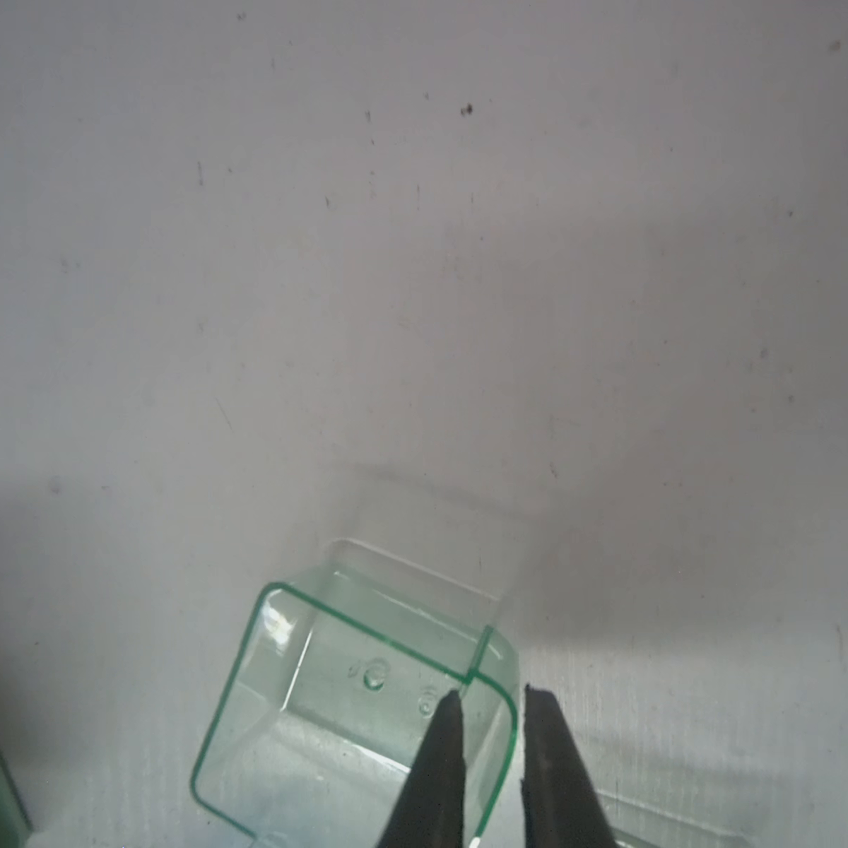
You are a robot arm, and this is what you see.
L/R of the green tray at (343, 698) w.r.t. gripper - left
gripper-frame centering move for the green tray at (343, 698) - left by 38 mm, then down by 33 mm
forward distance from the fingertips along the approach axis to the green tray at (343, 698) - 27 mm
